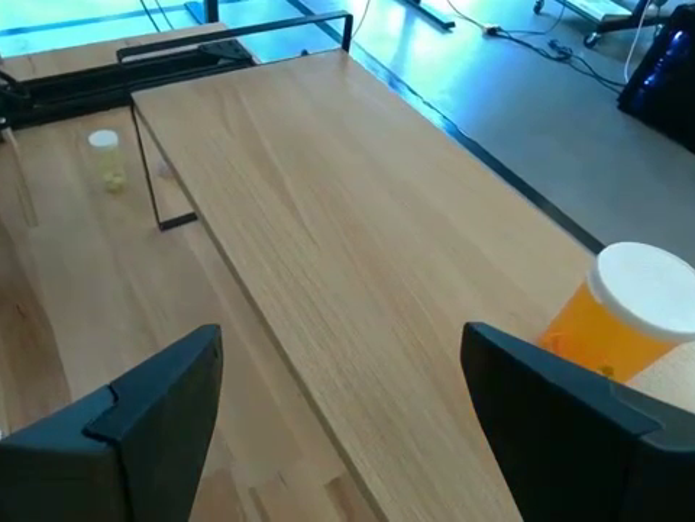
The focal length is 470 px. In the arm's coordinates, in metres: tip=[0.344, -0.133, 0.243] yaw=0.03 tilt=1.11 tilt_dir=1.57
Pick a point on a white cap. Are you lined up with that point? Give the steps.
White cap: at (647, 284)
Where the gripper would land if it went straight down: below the image
Offset right in the image ≈ 0.126 m
Offset up in the image ≈ 0.056 m
Image right, in the arm's axes = (cos(yaw), sin(yaw)) = (cos(0.03), sin(0.03)) = (1.000, 0.030)
Image up, in the arm's axes = (-sin(yaw), cos(yaw)) = (-0.030, 1.000)
Move = offset right * image right + offset up * image up = 0.126 * (1.000, 0.030) + 0.056 * (-0.030, 1.000) = (0.124, 0.060) m
Target = tip + move = (0.344, -0.133) + (0.124, 0.060) = (0.468, -0.073) m
Length of the move = sqrt(0.124^2 + 0.060^2) = 0.138 m
Lined up (within 0.02 m)? 0.138 >= 0.02, so no
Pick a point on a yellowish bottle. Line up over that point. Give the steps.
Yellowish bottle: at (103, 138)
Where the gripper would land if it went straight down: below the image
Offset right in the image ≈ -0.196 m
Offset up in the image ≈ 0.340 m
Image right, in the arm's axes = (cos(yaw), sin(yaw)) = (cos(0.03), sin(0.03)) = (1.000, 0.030)
Image up, in the arm's axes = (-sin(yaw), cos(yaw)) = (-0.030, 1.000)
Move = offset right * image right + offset up * image up = -0.196 * (1.000, 0.030) + 0.340 * (-0.030, 1.000) = (-0.206, 0.334) m
Target = tip + move = (0.344, -0.133) + (-0.206, 0.334) = (0.138, 0.201) m
Length of the move = sqrt((-0.206)^2 + 0.334^2) = 0.392 m
Lined up already (within 0.02 m)? 0.392 >= 0.02, so no
